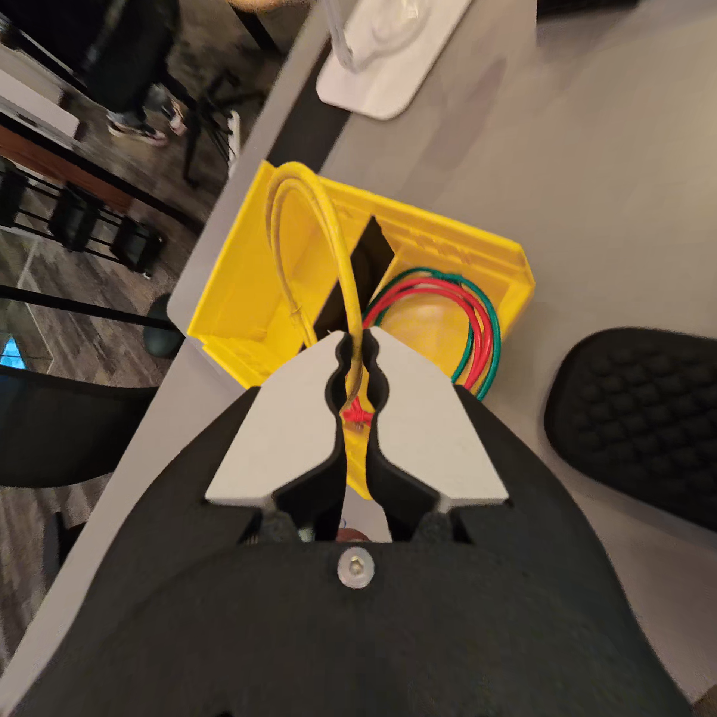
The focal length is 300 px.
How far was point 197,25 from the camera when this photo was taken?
2030mm

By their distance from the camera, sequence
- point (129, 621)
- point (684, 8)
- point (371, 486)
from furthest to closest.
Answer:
1. point (684, 8)
2. point (371, 486)
3. point (129, 621)

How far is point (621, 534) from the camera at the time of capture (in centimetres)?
23.6

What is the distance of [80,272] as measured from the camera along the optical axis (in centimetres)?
241.4

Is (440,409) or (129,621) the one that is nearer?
(129,621)

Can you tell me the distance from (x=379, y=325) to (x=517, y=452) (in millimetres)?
279

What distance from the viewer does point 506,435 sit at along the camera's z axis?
7.7 centimetres

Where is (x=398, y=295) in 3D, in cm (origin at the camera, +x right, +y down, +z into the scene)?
(4.1, -6.4, 30.7)

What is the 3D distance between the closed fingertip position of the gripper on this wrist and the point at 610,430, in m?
0.224

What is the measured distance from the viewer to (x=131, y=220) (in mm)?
1891

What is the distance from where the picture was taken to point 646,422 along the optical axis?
22.4 centimetres

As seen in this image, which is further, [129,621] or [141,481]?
[141,481]

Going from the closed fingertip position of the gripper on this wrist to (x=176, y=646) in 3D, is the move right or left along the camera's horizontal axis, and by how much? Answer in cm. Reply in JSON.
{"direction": "left", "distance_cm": 2.5}

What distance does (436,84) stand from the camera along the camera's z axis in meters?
0.352

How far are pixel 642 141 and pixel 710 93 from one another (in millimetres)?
49

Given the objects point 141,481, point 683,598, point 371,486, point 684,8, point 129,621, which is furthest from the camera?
point 141,481

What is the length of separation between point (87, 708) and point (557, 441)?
292 millimetres

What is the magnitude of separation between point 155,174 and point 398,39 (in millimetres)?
2374

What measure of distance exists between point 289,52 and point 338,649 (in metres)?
2.278

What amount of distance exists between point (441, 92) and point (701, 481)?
1.446 feet

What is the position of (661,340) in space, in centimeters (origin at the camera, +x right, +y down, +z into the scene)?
(22.7, -1.4, 22.6)

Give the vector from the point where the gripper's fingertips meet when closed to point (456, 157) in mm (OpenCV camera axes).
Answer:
(108, -211, 190)

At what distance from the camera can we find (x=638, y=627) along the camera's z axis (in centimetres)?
4.6

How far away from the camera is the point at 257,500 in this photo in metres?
0.062

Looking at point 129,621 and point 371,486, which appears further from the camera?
point 371,486

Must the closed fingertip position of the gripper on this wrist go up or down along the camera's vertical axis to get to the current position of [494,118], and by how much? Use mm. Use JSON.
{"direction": "up", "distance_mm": 243}

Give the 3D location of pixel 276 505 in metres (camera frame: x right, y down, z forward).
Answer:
(-0.017, 0.031, 0.063)
